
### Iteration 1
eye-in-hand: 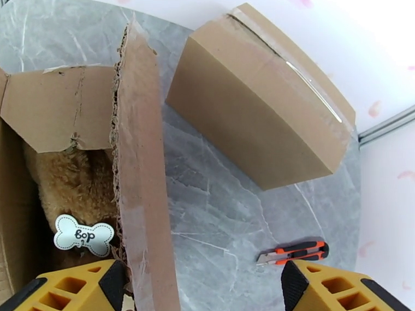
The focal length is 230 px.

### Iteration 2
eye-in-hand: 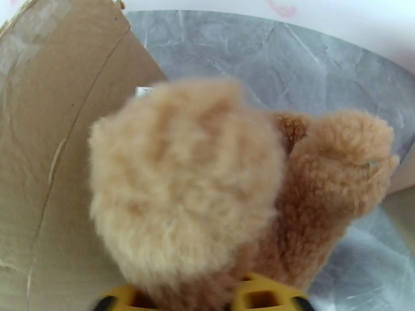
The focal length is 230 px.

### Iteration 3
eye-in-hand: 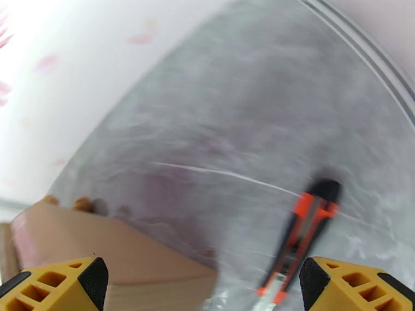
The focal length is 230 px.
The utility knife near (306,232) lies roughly 15 cm from the fingertips.
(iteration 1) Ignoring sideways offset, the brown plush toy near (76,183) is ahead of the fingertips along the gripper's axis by 7 cm.
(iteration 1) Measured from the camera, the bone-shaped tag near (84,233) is 16 cm away.
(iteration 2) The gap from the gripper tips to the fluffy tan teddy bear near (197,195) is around 4 cm.
